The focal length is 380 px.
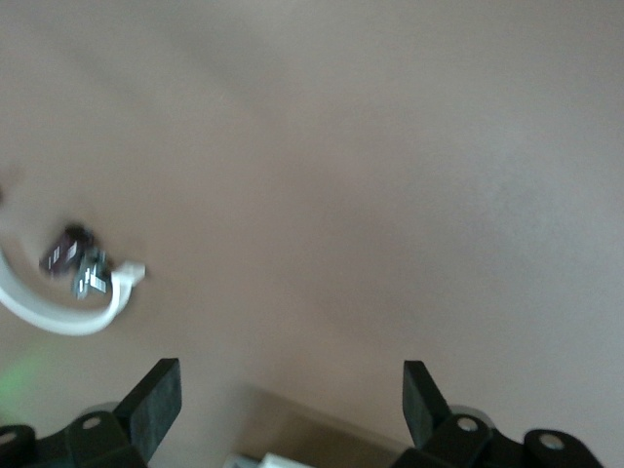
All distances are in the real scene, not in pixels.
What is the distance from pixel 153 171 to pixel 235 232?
0.097 metres

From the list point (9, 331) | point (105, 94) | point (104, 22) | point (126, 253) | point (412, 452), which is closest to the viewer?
point (412, 452)

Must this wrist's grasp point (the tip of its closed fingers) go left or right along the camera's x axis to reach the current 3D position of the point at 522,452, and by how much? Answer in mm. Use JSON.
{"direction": "right", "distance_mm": 65}

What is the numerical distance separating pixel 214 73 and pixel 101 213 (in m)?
0.191

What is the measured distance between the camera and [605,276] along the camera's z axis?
36.7 centimetres

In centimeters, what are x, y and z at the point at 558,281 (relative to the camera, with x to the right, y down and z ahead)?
(24.3, 4.3, 37.4)

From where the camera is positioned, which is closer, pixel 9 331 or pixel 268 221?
pixel 268 221

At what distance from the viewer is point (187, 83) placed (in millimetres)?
320

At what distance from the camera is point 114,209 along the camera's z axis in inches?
15.11

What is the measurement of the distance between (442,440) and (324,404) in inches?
16.69

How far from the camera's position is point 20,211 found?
39.5 cm

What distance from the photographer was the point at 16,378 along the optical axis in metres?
0.525

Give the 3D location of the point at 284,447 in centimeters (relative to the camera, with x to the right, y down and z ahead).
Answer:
(-4.4, 30.1, 54.1)

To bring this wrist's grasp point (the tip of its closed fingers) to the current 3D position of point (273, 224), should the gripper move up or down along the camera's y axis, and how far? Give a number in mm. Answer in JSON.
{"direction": "up", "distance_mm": 76}

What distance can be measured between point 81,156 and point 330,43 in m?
0.256

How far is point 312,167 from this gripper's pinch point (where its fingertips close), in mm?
220

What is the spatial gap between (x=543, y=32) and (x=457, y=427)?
0.988 ft

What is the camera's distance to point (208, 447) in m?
0.558

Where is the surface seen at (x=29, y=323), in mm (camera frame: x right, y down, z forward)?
(-359, 107, 471)

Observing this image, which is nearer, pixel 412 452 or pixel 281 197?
pixel 412 452

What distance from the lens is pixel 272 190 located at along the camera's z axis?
1.176 ft

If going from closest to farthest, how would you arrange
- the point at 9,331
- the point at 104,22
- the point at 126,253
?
1. the point at 104,22
2. the point at 126,253
3. the point at 9,331

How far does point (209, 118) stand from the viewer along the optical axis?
1.089ft

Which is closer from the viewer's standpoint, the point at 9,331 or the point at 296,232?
the point at 296,232

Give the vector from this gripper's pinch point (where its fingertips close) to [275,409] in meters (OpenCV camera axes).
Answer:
(-0.043, 0.166, 0.339)

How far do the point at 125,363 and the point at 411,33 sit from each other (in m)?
0.496

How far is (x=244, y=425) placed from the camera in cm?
52.6
